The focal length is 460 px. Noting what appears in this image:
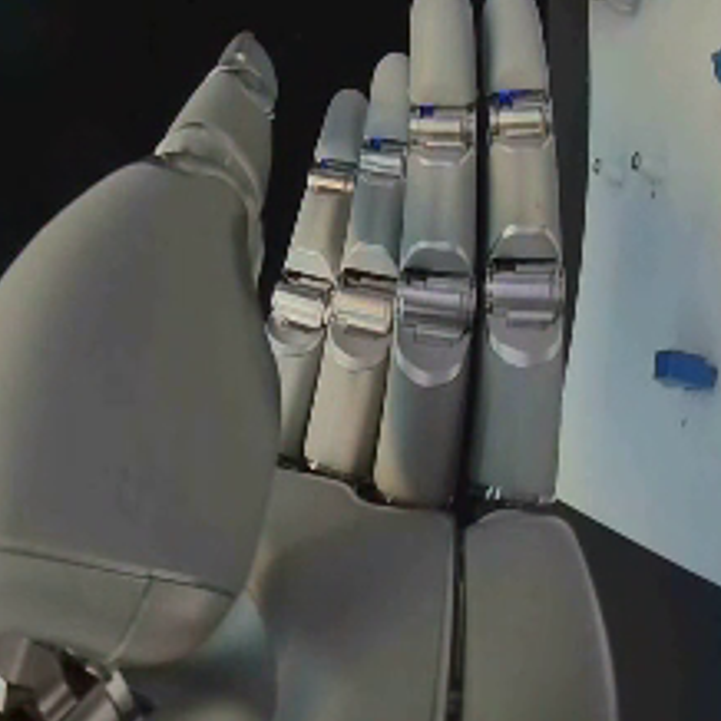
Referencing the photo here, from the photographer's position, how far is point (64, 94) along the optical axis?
57.1 cm

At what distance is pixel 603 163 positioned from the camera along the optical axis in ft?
0.86

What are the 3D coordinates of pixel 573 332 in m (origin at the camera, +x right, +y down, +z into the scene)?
(0.134, -0.008, 0.278)

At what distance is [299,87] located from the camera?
589 millimetres

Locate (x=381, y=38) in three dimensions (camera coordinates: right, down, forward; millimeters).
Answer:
(49, -366, 591)

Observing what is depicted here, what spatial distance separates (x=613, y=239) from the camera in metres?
0.25

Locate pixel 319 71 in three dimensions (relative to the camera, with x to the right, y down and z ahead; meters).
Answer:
(-0.047, -0.328, 0.589)

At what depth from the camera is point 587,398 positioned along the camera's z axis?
0.25 metres

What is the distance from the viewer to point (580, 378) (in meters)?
0.26

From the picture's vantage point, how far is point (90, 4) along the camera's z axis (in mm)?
566

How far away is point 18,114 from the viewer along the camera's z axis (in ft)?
1.87

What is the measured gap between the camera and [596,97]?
0.27 metres
